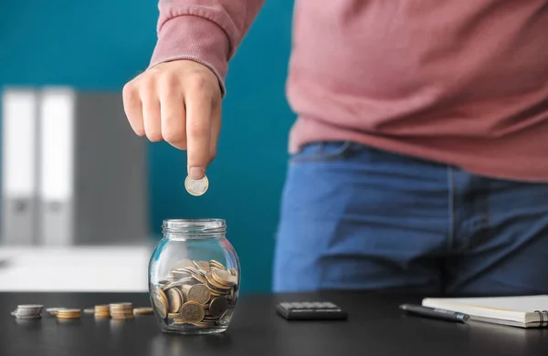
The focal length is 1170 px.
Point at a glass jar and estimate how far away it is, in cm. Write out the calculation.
Position in the image: (194, 277)
Endpoints: (193, 333), (194, 219)
Size in the image = sqrt((194 - 193)^2 + (333 - 219)^2) = 114 px
True size ≈ 9.9 cm
Distance from the camera = focal length * true size / size in the image = 1170 * 9.9 / 114 = 101.6 cm
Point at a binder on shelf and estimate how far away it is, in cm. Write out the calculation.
Position in the image: (57, 166)
Endpoints: (57, 88), (57, 245)
Size in the image = 245 - 88 = 157 px
True size ≈ 34.6 cm
Distance from the camera = focal length * true size / size in the image = 1170 * 34.6 / 157 = 257.8 cm
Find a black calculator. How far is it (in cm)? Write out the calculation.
Position in the image: (311, 310)
Endpoints: (276, 308), (347, 313)
Size in the image = sqrt((347 - 276)^2 + (313 - 308)^2) = 71 px
True size ≈ 6.6 cm
Distance from the camera = focal length * true size / size in the image = 1170 * 6.6 / 71 = 108.8 cm
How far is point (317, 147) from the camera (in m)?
1.40
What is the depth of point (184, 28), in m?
1.14
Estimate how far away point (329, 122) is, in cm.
139.3
